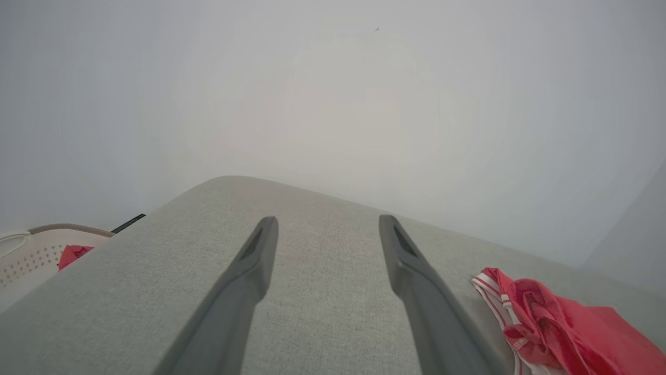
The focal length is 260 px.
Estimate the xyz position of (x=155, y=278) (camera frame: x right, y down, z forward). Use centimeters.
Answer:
(-18.2, 10.1, 26.1)

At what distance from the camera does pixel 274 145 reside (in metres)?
0.673

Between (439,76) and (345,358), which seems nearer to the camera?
(345,358)

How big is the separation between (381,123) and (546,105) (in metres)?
0.369

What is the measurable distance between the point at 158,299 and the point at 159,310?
0.014 metres

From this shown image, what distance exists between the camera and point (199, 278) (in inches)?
10.63

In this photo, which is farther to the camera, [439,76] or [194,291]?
[439,76]

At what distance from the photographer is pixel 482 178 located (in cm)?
65.1

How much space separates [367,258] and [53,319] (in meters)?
0.314

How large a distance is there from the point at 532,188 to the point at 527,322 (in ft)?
1.759

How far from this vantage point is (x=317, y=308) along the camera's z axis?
10.29 inches

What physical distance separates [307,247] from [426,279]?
27.4cm

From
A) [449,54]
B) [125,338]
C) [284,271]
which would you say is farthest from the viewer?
[449,54]

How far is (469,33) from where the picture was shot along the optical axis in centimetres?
49.6

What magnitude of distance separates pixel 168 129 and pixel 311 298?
64.8cm

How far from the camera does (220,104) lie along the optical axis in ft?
2.119

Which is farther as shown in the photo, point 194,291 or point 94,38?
point 94,38

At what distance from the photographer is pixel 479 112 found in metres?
0.586

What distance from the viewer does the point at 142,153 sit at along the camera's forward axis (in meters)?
0.717

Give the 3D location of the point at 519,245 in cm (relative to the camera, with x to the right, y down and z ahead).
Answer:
(53.0, 17.9, 71.1)

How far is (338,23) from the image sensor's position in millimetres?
524

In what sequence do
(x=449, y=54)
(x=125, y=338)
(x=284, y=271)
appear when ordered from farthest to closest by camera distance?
(x=449, y=54)
(x=284, y=271)
(x=125, y=338)

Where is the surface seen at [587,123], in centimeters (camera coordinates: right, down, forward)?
(59.3, -13.5, 56.7)
